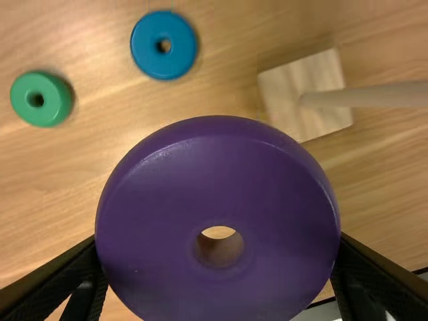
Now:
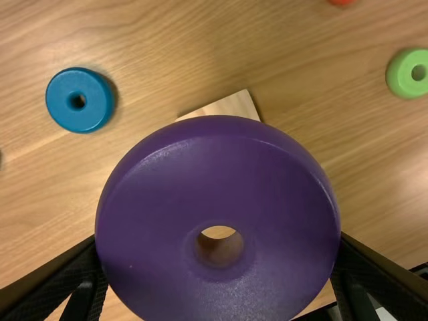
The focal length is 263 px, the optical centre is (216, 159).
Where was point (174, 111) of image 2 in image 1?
[255, 66]
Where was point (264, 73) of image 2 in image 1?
[350, 35]
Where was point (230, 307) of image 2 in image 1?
moved
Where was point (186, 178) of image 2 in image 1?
moved
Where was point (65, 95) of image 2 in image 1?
[152, 38]
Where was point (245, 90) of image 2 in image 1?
[334, 50]
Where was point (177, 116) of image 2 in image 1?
[257, 72]
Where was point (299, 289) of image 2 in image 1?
on the gripper
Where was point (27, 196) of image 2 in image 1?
[96, 143]
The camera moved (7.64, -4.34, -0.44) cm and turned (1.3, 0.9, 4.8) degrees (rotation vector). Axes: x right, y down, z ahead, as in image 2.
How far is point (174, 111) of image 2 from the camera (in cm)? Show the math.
Same point in image 1: (255, 66)
Lens distortion: small
Without the rotation = (255, 66) rotated by (-1.3, -0.9, -4.8) degrees = (243, 70)
Disparity in x = 243 - 174 = 69 px
Pixels from centre = 243 - 216 = 27 px
Depth = (focal length * move right - pixels from centre * move ahead) / disparity = (263 * 7.64 - 27 * (-0.44)) / 69 = (2009.32 - (-11.88)) / 69 = 2021.2 / 69 = 29.3 cm
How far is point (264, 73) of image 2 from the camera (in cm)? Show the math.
Same point in image 1: (350, 35)
Lens distortion: small
Without the rotation = (350, 35) rotated by (-1.3, -0.9, -4.8) degrees = (333, 33)
Disparity in x = 333 - 264 = 69 px
Pixels from centre = 333 - 216 = 117 px
Depth = (focal length * move right - pixels from centre * move ahead) / disparity = (263 * 7.64 - 117 * (-0.44)) / 69 = (2009.32 - (-51.48)) / 69 = 2060.8 / 69 = 29.9 cm
